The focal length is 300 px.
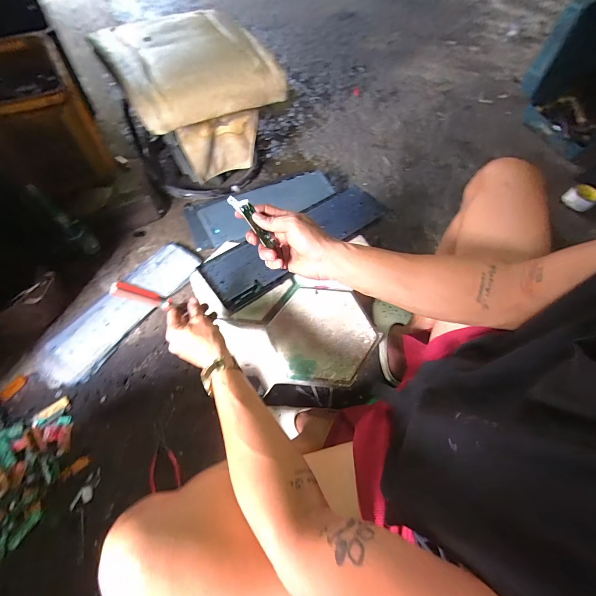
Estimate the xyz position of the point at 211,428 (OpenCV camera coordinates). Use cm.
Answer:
(-21.2, 31.7, 71.2)

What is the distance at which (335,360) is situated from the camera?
54.0cm

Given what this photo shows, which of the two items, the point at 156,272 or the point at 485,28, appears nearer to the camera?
the point at 156,272

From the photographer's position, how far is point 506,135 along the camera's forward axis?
4.084ft

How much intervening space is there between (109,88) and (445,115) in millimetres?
1445

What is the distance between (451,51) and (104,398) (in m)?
2.185

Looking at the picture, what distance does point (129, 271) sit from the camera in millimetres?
872

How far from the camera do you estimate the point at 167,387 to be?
744 mm

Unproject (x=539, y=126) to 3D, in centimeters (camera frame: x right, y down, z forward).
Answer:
(94.9, -67.4, 121.9)

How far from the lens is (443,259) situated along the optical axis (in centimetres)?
40.9

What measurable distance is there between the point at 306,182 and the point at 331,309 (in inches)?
23.52

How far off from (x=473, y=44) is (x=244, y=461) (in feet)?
7.518

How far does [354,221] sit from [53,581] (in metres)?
0.917

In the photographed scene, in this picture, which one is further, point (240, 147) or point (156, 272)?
point (240, 147)

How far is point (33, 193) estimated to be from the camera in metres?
0.689

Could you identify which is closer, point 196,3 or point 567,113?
point 567,113

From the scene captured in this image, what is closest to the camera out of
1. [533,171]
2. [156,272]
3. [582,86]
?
[533,171]

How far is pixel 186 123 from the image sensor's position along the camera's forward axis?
0.803 metres

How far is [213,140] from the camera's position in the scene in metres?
0.915

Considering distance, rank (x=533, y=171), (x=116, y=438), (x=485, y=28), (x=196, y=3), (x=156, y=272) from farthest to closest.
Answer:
(x=196, y=3) → (x=485, y=28) → (x=156, y=272) → (x=116, y=438) → (x=533, y=171)

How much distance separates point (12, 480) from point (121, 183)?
2.984 ft

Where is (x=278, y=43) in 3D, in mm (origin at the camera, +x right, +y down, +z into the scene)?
(-106, -1361, 1625)

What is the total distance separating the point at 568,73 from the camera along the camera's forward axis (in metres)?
1.184
